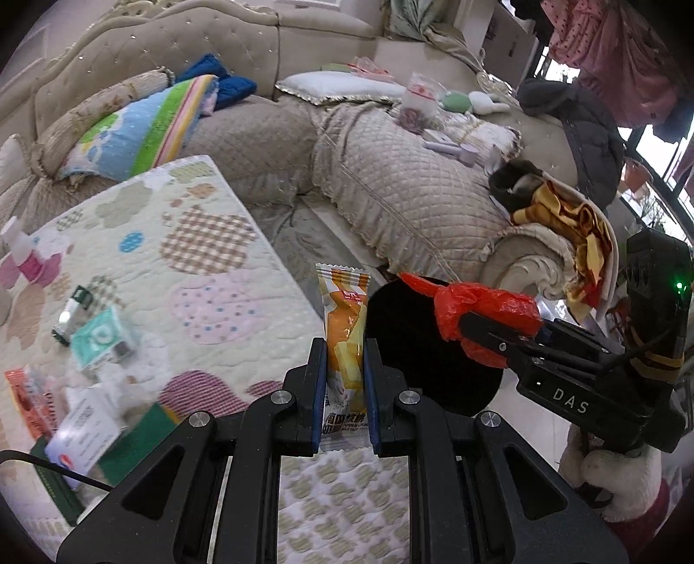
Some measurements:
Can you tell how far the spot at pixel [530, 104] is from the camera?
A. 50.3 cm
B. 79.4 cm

B

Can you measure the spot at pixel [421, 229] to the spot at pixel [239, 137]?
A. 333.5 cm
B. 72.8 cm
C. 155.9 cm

B

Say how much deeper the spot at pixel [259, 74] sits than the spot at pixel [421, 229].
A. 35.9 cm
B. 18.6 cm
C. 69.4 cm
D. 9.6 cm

A

